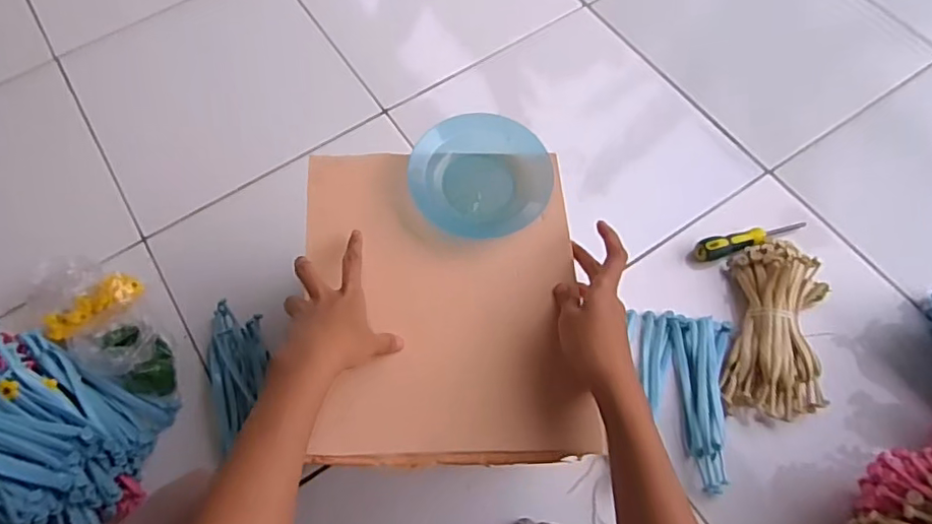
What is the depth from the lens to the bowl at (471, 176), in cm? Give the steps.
Edges: (407, 176), (554, 176)
True size across the line of sight ~ 13.9 cm
Size in pixels = 554 - 407 = 147 px
Focal length ~ 580 px
Depth = focal length * true size / size in pixels = 580 * 13.9 / 147 = 54.8 cm
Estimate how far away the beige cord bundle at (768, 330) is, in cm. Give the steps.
Edges: (777, 240), (772, 422)
True size across the line of sight ~ 22.2 cm
Size in pixels = sqrt((777 - 772)**2 + (422 - 240)**2) = 182 px
Depth = focal length * true size / size in pixels = 580 * 22.2 / 182 = 70.7 cm
